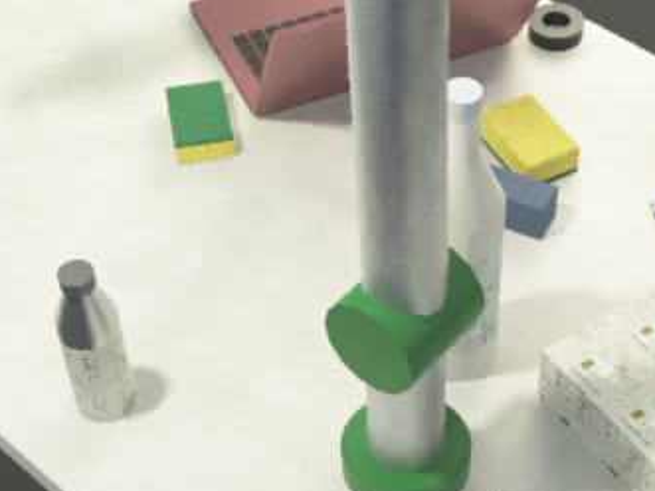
<question>What's the 3D distance the sponge at x=200, y=121 to the surface at x=616, y=464, in centimeters?</question>
<answer>approximately 57 cm</answer>
<question>How far off is the sponge at x=200, y=121 from whoever took this picture, in centimeters?</question>
<answer>approximately 154 cm</answer>
<question>How far from the camera would you say the surface at x=646, y=359 is, in centimeters?</question>
<answer>approximately 126 cm</answer>
<question>Need depth of the surface at x=576, y=355 from the camera. In centimeters, please.</question>
<answer>approximately 126 cm</answer>
